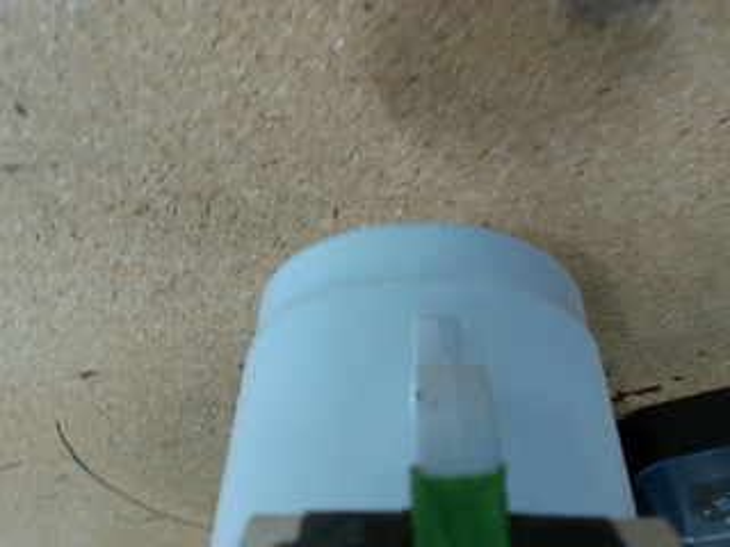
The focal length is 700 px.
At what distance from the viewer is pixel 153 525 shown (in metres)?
0.463

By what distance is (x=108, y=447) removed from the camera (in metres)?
0.380

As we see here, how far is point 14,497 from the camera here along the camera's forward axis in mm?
426

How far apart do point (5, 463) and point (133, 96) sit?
0.894ft

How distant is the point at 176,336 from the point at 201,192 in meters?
0.087

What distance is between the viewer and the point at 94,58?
20.5 centimetres

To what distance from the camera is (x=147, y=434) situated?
37.0cm

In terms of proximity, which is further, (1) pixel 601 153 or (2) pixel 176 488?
(2) pixel 176 488

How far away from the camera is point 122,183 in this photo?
239 millimetres

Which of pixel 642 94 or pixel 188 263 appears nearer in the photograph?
pixel 642 94

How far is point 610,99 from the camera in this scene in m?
0.220

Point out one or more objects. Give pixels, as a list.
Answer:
- cup [343, 388]

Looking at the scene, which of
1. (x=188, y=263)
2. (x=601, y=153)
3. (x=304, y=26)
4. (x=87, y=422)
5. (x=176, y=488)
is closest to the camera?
(x=304, y=26)

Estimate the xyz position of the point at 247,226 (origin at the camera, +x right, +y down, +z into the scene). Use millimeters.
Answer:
(-47, -17, 256)

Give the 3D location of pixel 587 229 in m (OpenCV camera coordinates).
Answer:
(0.079, -0.017, 0.263)

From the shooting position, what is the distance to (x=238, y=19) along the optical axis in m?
0.197

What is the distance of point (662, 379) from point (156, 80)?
0.269 metres

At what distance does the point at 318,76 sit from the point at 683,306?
189 mm
